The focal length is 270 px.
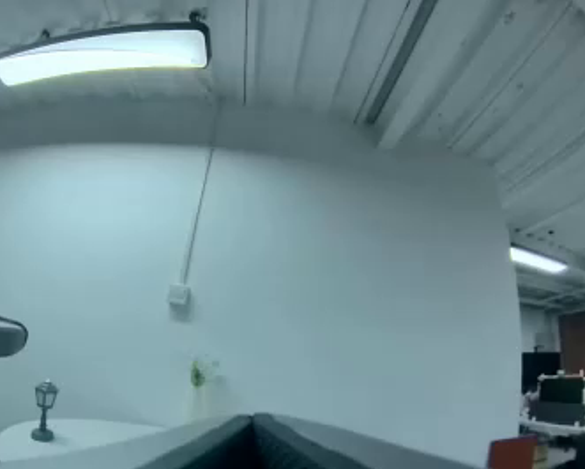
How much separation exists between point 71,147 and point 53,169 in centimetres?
17.5

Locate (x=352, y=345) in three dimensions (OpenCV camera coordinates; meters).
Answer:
(0.283, 0.497, 1.141)

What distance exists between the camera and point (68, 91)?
1.413 meters

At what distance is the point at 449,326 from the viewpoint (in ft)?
4.152

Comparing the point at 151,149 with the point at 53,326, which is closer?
the point at 53,326

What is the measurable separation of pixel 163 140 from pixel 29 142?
1034 millimetres

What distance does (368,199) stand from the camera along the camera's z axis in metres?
1.482

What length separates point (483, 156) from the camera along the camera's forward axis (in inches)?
72.94

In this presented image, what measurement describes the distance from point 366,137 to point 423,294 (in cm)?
100.9

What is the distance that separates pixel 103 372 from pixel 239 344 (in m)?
0.635

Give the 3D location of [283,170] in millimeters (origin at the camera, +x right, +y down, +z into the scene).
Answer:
(-44, -347, 1463)

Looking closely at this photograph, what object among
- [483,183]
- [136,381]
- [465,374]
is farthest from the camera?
[483,183]

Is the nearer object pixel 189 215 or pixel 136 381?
pixel 136 381

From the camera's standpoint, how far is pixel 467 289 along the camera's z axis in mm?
1376

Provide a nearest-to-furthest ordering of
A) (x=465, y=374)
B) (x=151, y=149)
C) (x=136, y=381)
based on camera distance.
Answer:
(x=136, y=381) < (x=465, y=374) < (x=151, y=149)

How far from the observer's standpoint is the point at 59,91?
1.394 metres

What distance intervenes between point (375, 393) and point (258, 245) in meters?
0.880

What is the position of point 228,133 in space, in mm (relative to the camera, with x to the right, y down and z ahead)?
(-358, -596, 1518)

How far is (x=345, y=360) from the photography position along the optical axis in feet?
3.635

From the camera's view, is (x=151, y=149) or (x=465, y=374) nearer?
(x=465, y=374)

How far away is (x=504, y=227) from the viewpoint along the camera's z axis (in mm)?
1632

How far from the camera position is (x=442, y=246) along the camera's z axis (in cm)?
145.2

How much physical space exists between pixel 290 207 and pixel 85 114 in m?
1.532
